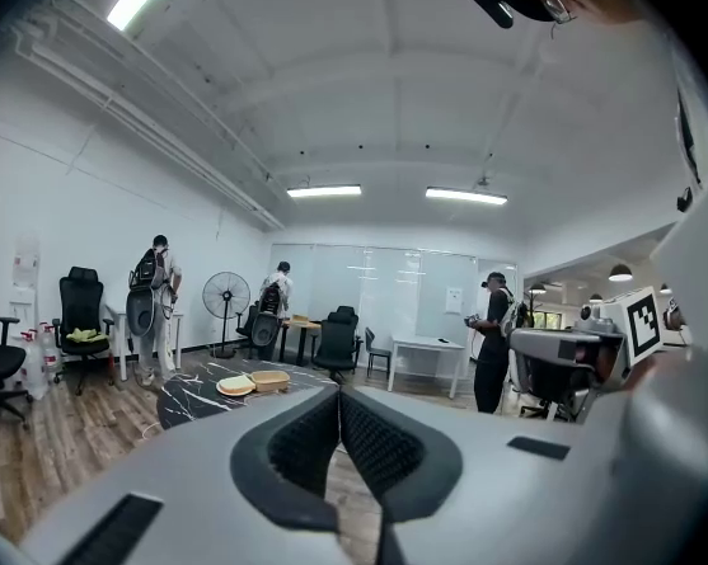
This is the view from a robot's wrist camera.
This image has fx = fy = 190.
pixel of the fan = column 225, row 297
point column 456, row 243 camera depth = 3.60 m
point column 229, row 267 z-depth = 3.16 m
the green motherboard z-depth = no green motherboard in view
